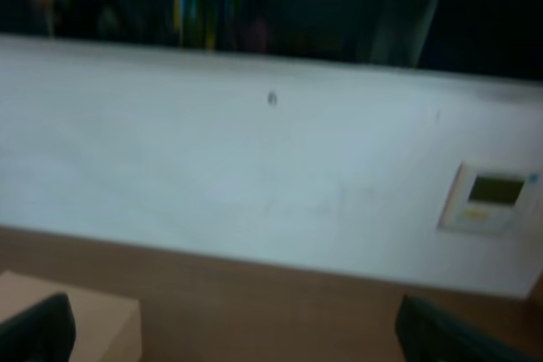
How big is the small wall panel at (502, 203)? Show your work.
Real span ≈ 14.5 cm
Edge pixels: (450, 196), (532, 207)
Span in the image = √((532 − 450)² + (207 − 196)²) = 83 px
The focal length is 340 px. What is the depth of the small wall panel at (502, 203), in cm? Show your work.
Distance = focal length × real span ÷ span in the image = 340 × 14.5 ÷ 83 = 59.4 cm
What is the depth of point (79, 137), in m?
0.638
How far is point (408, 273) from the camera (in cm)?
67.4
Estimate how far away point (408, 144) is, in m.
0.572
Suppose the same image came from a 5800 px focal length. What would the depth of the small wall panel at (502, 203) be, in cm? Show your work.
Distance = focal length × real span ÷ span in the image = 5800 × 14.5 ÷ 83 = 1013.3 cm
